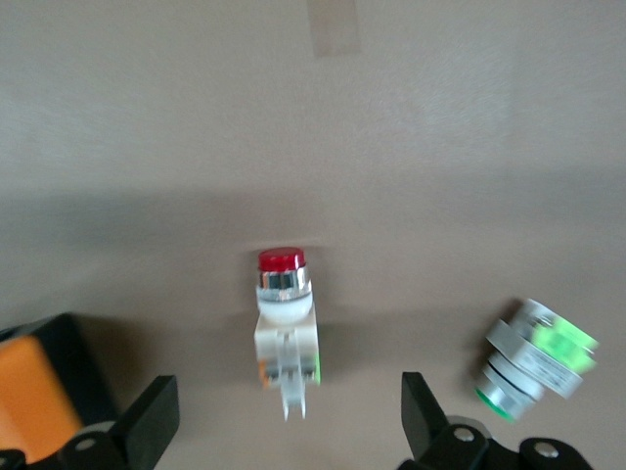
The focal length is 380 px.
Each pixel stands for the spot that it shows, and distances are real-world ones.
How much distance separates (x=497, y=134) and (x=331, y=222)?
3.91 inches

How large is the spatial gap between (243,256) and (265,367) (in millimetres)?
60

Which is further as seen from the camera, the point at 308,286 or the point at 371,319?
the point at 371,319

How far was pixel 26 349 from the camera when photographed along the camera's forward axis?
0.175m

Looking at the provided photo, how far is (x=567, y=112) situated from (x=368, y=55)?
11.0 cm

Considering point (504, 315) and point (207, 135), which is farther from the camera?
point (504, 315)

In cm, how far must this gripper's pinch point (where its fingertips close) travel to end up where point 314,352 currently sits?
2.5

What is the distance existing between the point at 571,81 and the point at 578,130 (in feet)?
0.084

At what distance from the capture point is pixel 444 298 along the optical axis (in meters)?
0.216

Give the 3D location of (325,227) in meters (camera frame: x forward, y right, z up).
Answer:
(0.205, 0.005, 0.006)

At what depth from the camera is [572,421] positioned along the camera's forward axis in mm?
237

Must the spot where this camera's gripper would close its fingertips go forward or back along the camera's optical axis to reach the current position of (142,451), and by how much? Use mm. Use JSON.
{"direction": "back", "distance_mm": 46}

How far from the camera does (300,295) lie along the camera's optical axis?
0.608 feet

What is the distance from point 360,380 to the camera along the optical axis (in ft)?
0.737

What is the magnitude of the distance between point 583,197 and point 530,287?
57 millimetres

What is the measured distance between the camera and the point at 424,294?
0.706 feet

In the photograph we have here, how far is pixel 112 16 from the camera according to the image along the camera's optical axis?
180 millimetres

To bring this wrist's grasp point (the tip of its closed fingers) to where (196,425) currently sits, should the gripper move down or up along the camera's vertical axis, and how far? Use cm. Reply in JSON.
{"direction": "down", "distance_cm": 4.9}

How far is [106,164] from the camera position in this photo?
193 mm

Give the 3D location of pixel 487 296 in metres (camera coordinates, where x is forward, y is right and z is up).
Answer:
(0.217, 0.099, -0.033)

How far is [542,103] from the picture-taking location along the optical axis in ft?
0.646

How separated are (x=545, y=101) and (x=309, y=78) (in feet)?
0.406

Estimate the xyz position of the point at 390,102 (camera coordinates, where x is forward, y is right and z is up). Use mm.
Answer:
(194, 38, 70)

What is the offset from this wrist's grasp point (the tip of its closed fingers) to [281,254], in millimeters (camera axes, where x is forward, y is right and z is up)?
(25, -7, 55)
